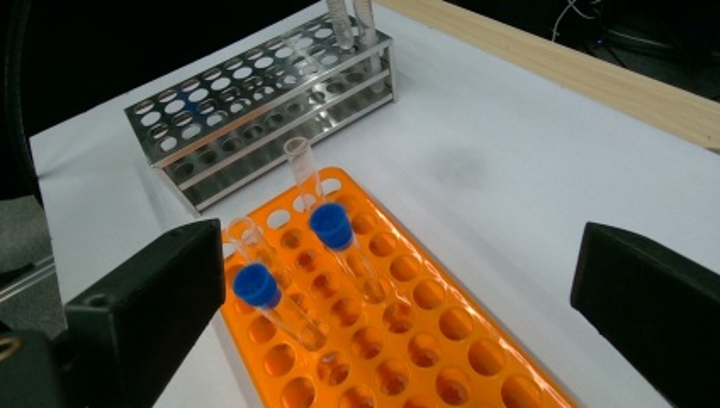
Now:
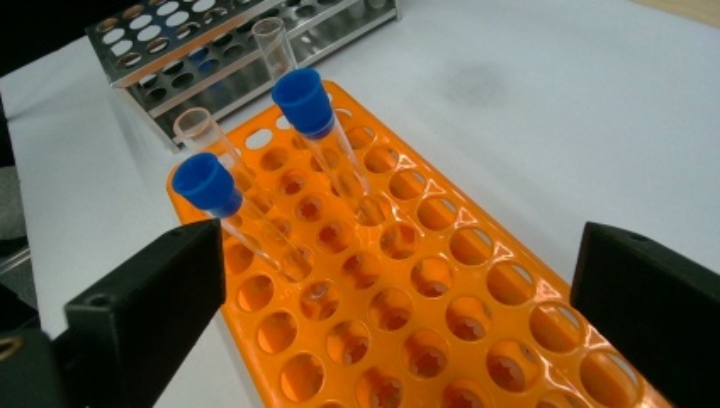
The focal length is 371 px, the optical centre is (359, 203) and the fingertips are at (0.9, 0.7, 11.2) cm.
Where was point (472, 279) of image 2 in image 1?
[457, 353]
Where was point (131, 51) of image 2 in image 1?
[167, 135]
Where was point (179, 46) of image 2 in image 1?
[210, 133]
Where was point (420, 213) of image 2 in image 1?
[416, 292]
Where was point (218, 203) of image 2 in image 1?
[265, 301]
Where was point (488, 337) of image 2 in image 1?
[468, 402]
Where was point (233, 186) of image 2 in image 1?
[276, 287]
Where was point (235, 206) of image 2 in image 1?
[274, 303]
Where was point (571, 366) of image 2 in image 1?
out of view
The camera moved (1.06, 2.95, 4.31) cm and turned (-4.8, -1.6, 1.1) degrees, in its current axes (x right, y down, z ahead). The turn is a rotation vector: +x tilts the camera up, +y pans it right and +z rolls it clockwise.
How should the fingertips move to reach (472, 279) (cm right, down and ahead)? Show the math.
Match in image 1: (457, 353)
Lens distortion: small
Corrected for the turn = (457, 353) rotated by (4.8, 1.6, -1.1) degrees = (468, 317)
Parallax in y = 317 - 279 = 38 px
Pixels from centre = 317 - 203 = 114 px
Depth = (focal length * move down - pixels from centre * move ahead) / parallax = (371 * 2.95 - 114 * 4.31) / 38 = (1094.45 - 491.34) / 38 = 603.11 / 38 = 15.9 cm
Right of the camera = (x - centre x) * depth / focal length = (472 - 359) * 15.9 / 371 = 4.8 cm
Down from the camera = (y - centre y) * depth / focal length = (279 - 203) * 15.9 / 371 = 3.3 cm
Offset = (right, down, depth) - fingertips = (4.8, 3.3, 15.9) - (0.9, 0.7, 11.2) = (3.9, 2.6, 4.7) cm
Would the fingertips close on that exact spot? no
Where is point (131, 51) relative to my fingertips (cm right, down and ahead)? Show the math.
Match in image 1: (167, 135)
Lens distortion: small
Corrected for the turn = (167, 135) rotated by (4.8, 1.6, -1.1) degrees = (175, 107)
Parallax in y = 107 - 51 = 56 px
Pixels from centre = 107 - 203 = -96 px
Depth = (focal length * move down - pixels from centre * move ahead) / parallax = (371 * 2.95 - (-96) * 4.31) / 56 = (1094.45 - (-413.76)) / 56 = 1508.21 / 56 = 26.9 cm
Right of the camera: about -16.8 cm
Down from the camera: about -11.1 cm
Offset = (right, down, depth) - fingertips = (-16.8, -11.1, 26.9) - (0.9, 0.7, 11.2) = (-17.7, -11.8, 15.7) cm
Would the fingertips close on that exact spot? no
